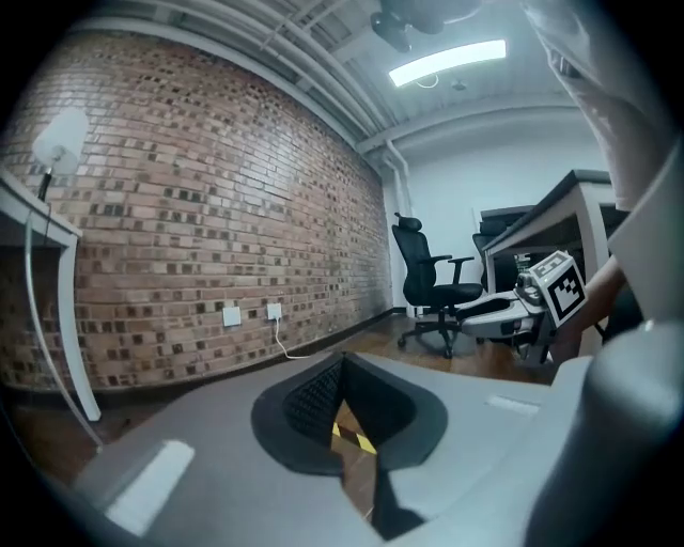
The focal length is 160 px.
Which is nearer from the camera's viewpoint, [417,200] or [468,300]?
[468,300]

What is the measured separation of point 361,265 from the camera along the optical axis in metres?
1.778

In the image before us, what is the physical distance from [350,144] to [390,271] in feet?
6.402

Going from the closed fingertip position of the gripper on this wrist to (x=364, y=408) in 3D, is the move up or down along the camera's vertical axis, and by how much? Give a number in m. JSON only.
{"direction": "down", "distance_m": 0.027}

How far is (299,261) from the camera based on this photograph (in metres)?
1.110

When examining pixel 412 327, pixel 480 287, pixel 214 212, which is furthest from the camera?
pixel 412 327

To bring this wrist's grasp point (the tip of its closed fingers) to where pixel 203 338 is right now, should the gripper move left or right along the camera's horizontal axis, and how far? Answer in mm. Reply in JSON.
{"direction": "left", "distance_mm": 650}

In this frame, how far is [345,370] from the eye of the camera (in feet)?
0.323

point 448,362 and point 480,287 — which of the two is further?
point 480,287

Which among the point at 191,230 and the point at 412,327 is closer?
the point at 191,230

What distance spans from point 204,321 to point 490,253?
186.6cm

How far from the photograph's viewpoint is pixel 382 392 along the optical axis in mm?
69

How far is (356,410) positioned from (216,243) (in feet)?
2.961

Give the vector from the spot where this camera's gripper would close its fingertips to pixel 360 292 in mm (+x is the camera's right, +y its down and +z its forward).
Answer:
(216, 172, 1599)

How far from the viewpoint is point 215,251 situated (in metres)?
0.681

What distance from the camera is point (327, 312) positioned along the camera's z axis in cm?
128.2

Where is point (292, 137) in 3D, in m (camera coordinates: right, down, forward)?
(-0.400, -1.133, 1.097)

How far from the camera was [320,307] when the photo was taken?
122.3 centimetres

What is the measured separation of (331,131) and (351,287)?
182.7 cm

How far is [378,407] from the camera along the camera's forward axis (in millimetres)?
68

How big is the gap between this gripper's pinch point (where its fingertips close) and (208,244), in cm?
86.9

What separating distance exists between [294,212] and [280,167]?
0.356 m

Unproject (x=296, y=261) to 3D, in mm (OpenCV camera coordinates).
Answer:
(-298, -70, 1087)

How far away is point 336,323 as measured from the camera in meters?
1.354

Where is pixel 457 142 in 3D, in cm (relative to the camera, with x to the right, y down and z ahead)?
(181.0, -197.8, 173.3)

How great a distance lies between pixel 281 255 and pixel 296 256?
11.9 centimetres

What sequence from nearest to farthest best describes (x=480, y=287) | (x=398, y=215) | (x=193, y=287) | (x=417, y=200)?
(x=193, y=287), (x=480, y=287), (x=398, y=215), (x=417, y=200)
